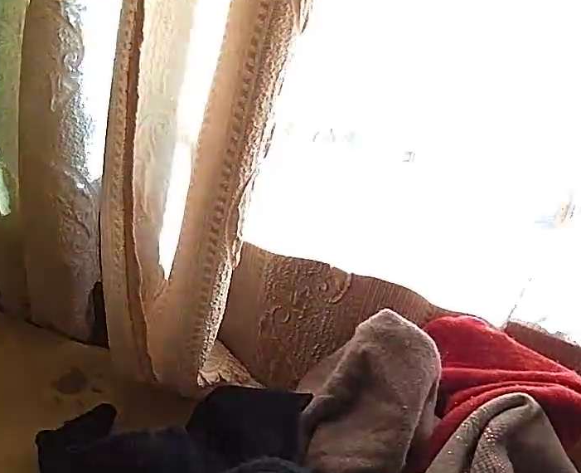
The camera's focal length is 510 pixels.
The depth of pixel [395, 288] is 496 millimetres.
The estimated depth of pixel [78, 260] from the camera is 503 millimetres.
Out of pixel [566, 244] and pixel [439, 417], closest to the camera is pixel [439, 417].
